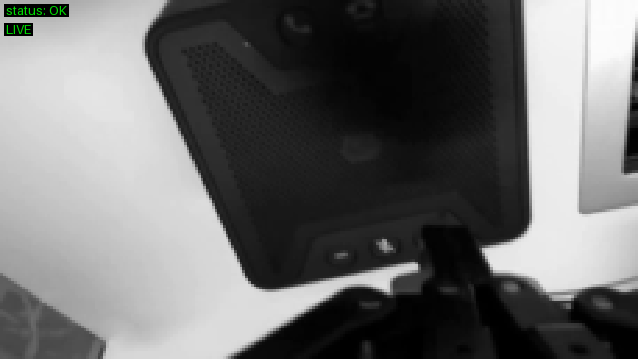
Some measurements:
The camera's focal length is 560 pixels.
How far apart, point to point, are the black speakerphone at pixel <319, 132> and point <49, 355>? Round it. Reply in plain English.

The distance from the black speakerphone at pixel <319, 132> to point <49, 355> is 9 inches.

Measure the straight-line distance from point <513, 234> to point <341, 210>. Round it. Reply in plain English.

A straight line from point <513, 234> to point <341, 210> would be 3 inches long.

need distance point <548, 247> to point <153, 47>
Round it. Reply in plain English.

The 3D distance between point <548, 247> and point <153, 47> comes to 10 inches.

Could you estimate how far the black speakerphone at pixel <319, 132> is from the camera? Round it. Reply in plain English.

Relative to the camera, the black speakerphone at pixel <319, 132> sits at a depth of 7 inches.

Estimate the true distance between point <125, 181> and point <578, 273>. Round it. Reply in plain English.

The distance from point <125, 181> to point <578, 273> is 10 inches.

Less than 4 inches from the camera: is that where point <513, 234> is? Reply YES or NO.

NO

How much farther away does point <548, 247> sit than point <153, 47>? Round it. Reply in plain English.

From the camera, point <548, 247> is more distant than point <153, 47> by 6 inches.

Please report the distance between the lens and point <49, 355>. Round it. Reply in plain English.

The camera is separated from point <49, 355> by 12 inches.

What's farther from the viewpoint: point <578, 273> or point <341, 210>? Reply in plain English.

Checking point <578, 273> against point <341, 210>, the farther from the camera turns out to be point <578, 273>.

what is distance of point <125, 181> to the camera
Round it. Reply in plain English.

Point <125, 181> is at a depth of 11 inches.

